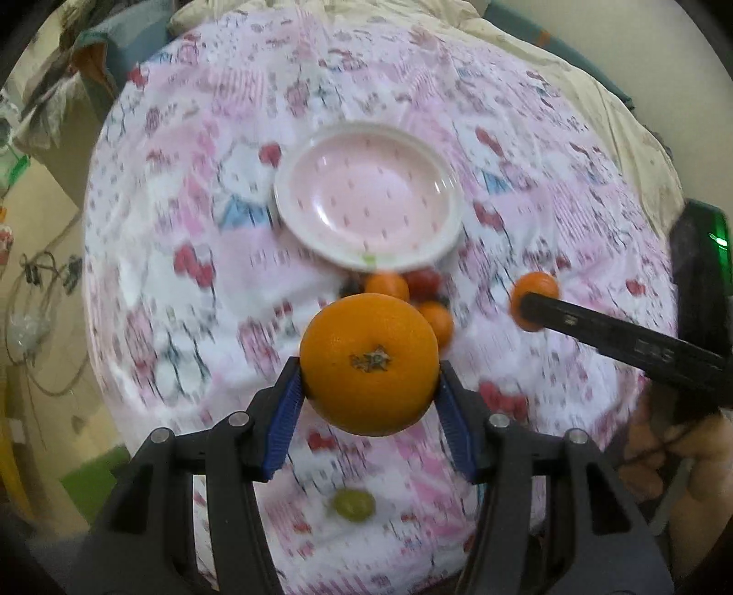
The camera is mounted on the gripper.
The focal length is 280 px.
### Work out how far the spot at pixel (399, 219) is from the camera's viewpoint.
0.294 meters

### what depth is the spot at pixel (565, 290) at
0.306 meters

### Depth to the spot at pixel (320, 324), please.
0.109 meters

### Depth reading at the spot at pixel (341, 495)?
0.170 meters

